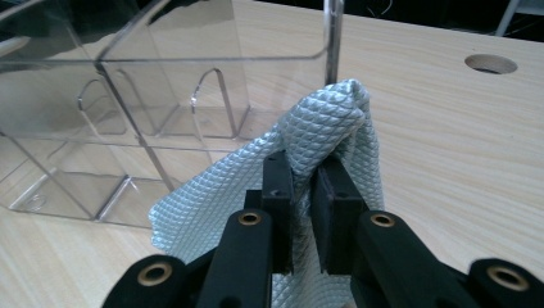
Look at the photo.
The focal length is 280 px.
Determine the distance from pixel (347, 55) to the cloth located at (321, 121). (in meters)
Estimated: 0.305 m.

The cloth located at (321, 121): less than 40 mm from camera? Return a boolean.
False

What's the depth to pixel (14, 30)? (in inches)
Approximately 7.5 in.

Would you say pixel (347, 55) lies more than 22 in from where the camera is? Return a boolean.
False

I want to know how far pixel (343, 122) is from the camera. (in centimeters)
Roughly 8.6 cm from the viewpoint.

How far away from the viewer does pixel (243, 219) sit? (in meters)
The depth is 0.068 m.

